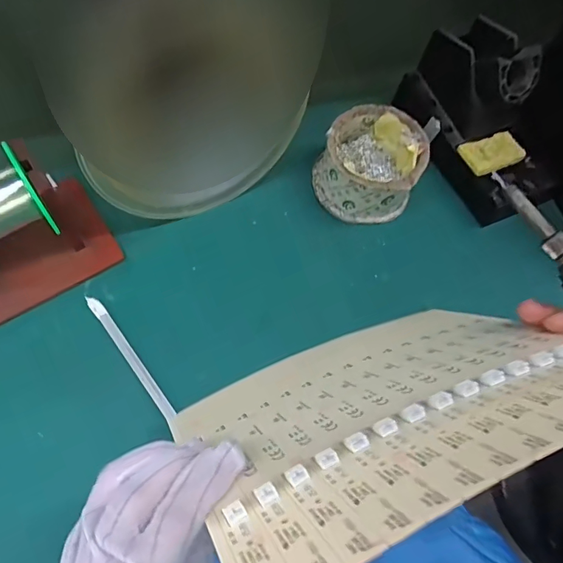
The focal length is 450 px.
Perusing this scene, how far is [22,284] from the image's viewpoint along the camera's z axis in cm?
35.2

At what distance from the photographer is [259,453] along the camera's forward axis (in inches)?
8.52

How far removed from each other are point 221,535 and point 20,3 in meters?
0.667

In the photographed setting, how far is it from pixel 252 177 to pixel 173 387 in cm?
19.4

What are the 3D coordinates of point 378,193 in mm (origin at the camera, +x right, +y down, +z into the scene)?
(78, -70, 385)

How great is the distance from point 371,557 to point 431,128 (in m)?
0.400

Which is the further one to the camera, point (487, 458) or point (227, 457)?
point (227, 457)

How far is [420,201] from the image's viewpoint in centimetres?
44.0

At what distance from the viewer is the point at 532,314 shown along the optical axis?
274mm

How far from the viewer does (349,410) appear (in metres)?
0.229

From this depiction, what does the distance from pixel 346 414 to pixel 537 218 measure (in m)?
0.163

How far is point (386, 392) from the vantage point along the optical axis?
237 millimetres

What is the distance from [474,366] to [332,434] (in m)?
0.087

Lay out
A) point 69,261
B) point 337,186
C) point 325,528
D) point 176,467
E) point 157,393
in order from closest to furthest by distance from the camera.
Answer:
point 325,528
point 176,467
point 157,393
point 69,261
point 337,186

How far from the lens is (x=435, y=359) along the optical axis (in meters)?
0.263

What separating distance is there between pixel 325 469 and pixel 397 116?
1.074 ft

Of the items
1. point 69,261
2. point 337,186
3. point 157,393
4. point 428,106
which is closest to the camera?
point 157,393

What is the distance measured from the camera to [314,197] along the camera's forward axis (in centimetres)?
42.4

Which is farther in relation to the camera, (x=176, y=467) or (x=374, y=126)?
(x=374, y=126)

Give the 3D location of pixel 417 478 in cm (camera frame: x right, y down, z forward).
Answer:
(5.0, 7.3, 16.1)

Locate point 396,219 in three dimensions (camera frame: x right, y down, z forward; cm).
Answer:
(10.3, -5.4, 42.8)

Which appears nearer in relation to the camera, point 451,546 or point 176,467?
point 176,467

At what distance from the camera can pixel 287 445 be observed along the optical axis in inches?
8.46
